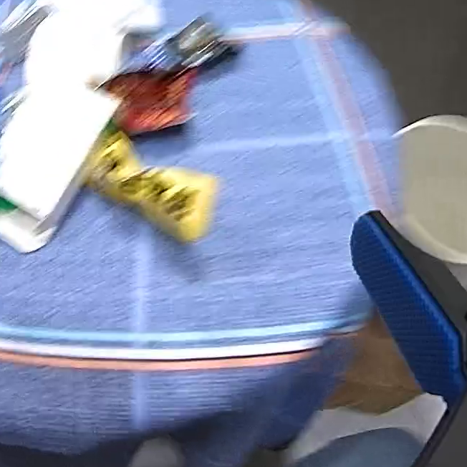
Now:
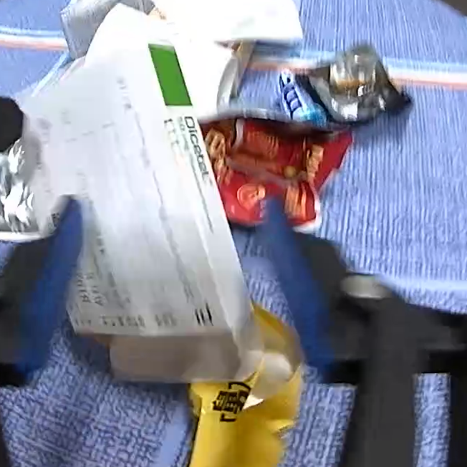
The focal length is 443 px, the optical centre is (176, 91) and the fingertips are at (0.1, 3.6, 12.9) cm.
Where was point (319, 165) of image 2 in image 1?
[181, 92]
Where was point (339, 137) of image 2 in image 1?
[195, 71]
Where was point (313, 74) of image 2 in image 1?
[175, 39]
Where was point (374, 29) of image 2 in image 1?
[216, 7]
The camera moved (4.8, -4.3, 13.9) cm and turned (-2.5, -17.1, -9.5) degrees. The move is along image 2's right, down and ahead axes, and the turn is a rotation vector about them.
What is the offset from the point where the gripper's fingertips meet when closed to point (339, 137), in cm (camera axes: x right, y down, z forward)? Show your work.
Same point in image 1: (195, 71)
Lens distortion: small
Corrected for the turn = (195, 71) rotated by (2.5, 17.1, 9.5) degrees = (338, 65)
Parallax in y = 65 - 137 = -72 px
Pixels from centre = 65 - 91 = -26 px
Depth = (focal length * move down - pixels from centre * move ahead) / parallax = (443 * (-4.3) - (-26) * 13.9) / (-72) = (-1904.9 - (-361.4)) / (-72) = -1543.5 / (-72) = 21.4 cm
Right of the camera ~ 8.3 cm
Down from the camera ~ 2.4 cm
From the fingertips = (right, down, depth) - fingertips = (8.3, 2.4, 21.4) - (0.1, 3.6, 12.9) = (8.2, -1.2, 8.5) cm
Between the fingers? no
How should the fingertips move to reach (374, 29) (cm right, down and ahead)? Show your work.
Same point in image 1: (216, 7)
Lens distortion: too large to triangulate
Estimated depth ~ 31.1 cm
Right of the camera ~ 15.1 cm
Down from the camera ~ -4.7 cm
From the fingertips = (right, down, depth) - fingertips = (15.1, -4.7, 31.1) - (0.1, 3.6, 12.9) = (15.0, -8.3, 18.2) cm
Between the fingers? no
